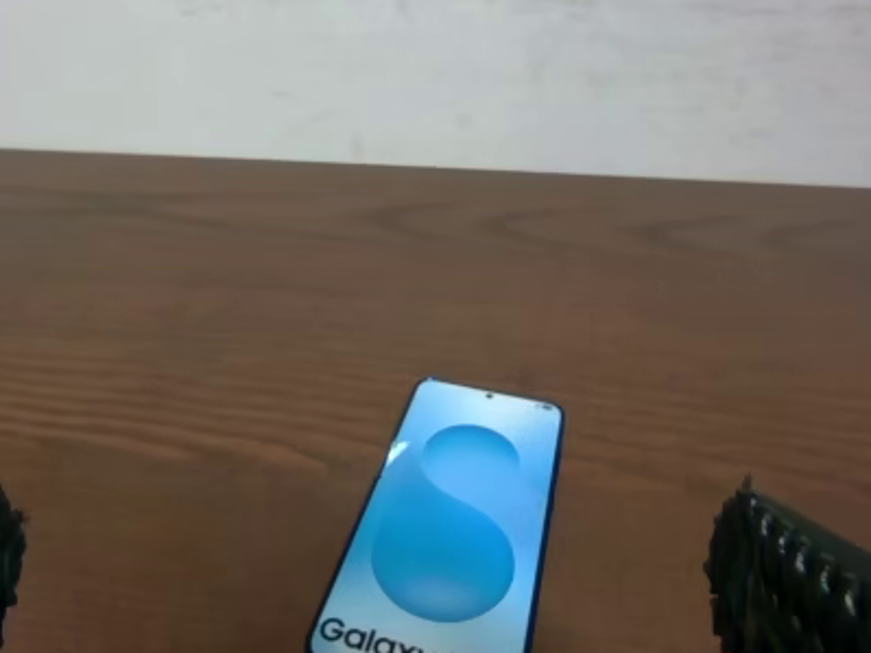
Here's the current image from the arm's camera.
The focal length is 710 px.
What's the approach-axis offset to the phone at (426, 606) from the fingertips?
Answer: 0.107 m
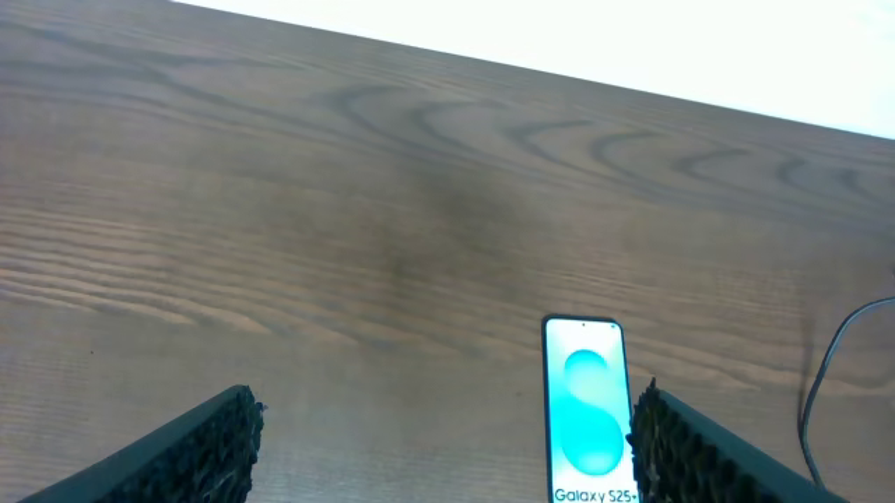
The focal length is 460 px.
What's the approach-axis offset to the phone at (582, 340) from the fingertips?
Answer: 0.262 m
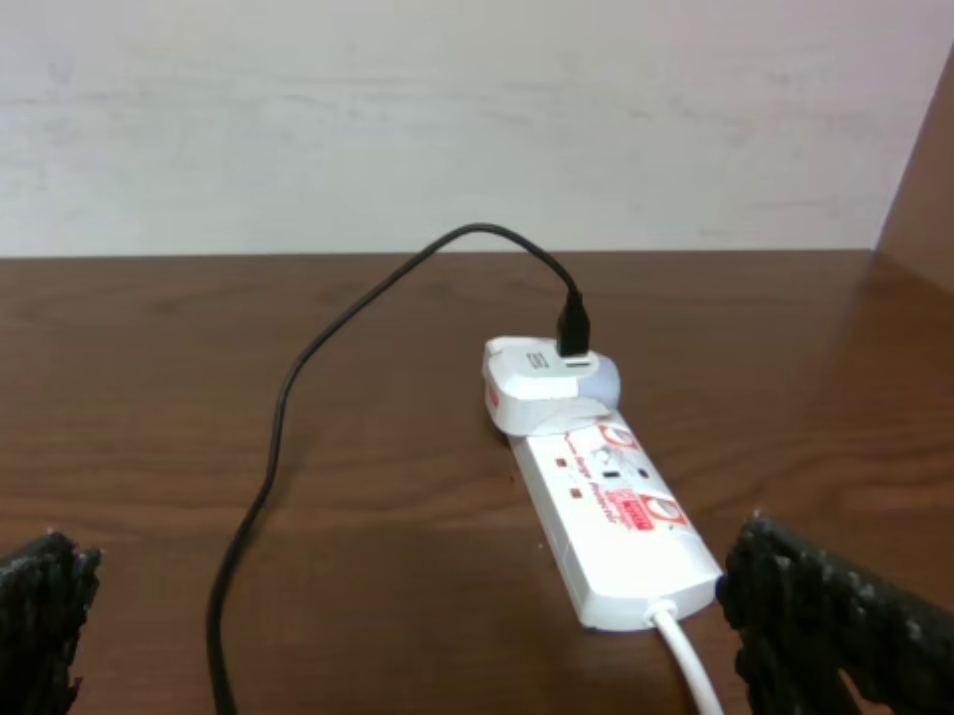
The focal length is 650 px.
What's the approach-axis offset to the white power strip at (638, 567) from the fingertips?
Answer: 0.137 m
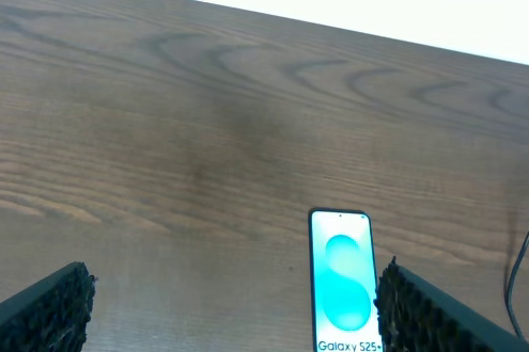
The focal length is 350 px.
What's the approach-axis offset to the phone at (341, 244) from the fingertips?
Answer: 0.247 m
